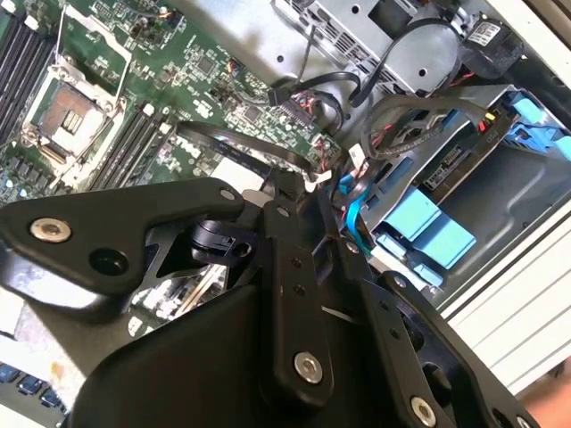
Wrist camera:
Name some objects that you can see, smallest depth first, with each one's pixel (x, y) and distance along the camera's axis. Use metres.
- black cable: [453, 105]; 0.182 m
- black cable: [446, 85]; 0.236 m
- black cable: [363, 184]; 0.240 m
- blue ribbon cable: [354, 209]; 0.256 m
- black cable: [356, 101]; 0.260 m
- black cable: [339, 76]; 0.307 m
- black cable: [326, 98]; 0.310 m
- black memory slot: [25, 53]; 0.311 m
- green motherboard: [95, 93]; 0.316 m
- black memory slot: [139, 128]; 0.325 m
- black cable: [337, 166]; 0.331 m
- metal CPU socket: [70, 120]; 0.331 m

